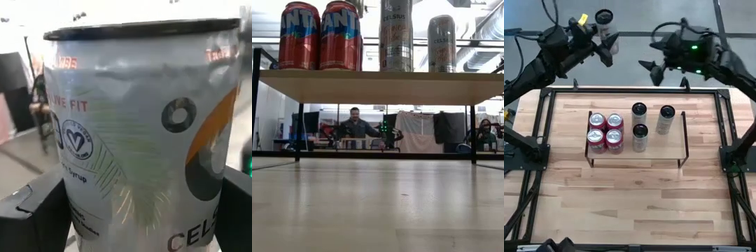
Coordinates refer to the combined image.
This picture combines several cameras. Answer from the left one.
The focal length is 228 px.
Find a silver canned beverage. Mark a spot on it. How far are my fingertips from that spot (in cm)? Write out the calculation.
Where the fingertips would meet: at (138, 167), depth ≈ 11.0 cm
Silver canned beverage: at (136, 133), depth ≈ 5.9 cm
Ahead = object depth − fingertip depth = 5.9 − 11.0 = -5.1 cm
Right of the fingertips ≈ -0.5 cm
Down from the fingertips ≈ -1.8 cm
Distance = √(ahead² + right² + down²) = √((-5.1)² + (-0.5)² + (-1.8)²) = 5.4 cm
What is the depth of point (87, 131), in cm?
6.1
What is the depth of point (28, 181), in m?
3.004
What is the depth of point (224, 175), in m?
0.082
